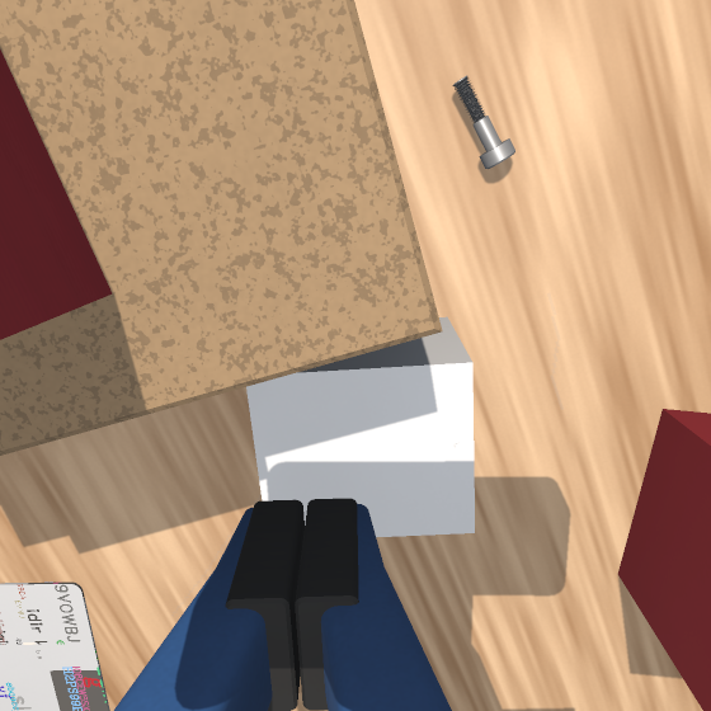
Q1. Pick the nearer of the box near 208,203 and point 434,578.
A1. box near 208,203

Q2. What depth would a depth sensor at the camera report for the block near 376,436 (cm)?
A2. 11.2

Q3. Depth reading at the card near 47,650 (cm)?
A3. 17.9

